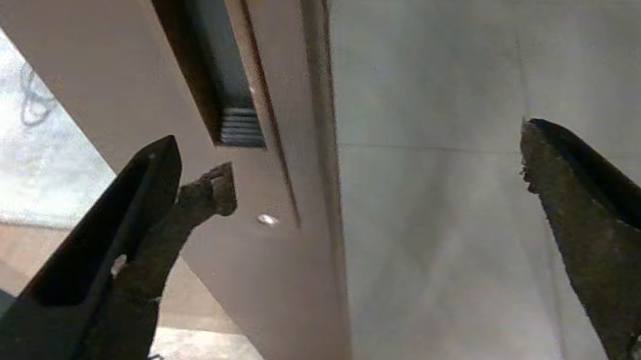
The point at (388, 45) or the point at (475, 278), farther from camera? the point at (388, 45)
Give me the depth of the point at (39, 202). 1.34 meters
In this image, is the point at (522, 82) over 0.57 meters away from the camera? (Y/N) Y
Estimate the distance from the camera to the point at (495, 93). 1.37 meters
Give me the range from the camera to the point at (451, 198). 1.24 meters
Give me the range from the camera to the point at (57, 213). 1.32 meters
